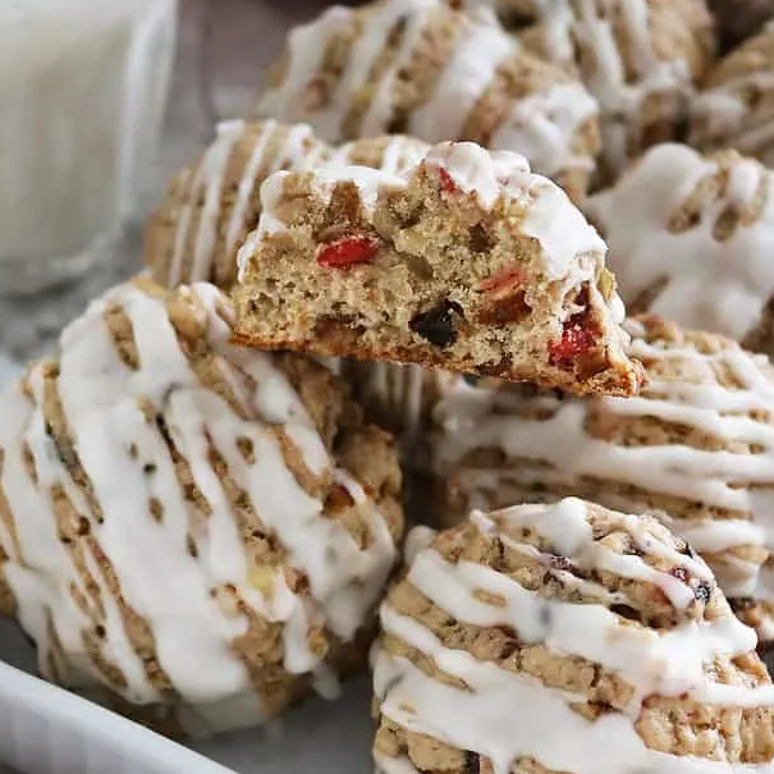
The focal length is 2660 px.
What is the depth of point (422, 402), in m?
0.445
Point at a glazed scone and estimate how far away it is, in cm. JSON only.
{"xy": [184, 514], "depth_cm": 41.0}
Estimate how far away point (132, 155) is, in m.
0.546
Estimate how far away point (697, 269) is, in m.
0.446
